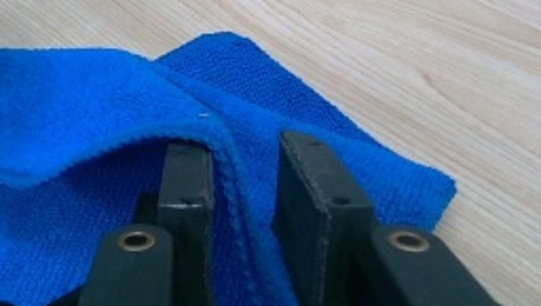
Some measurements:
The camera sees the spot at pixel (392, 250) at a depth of 69 mm.
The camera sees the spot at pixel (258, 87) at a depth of 170 mm.
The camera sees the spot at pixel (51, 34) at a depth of 194 mm.
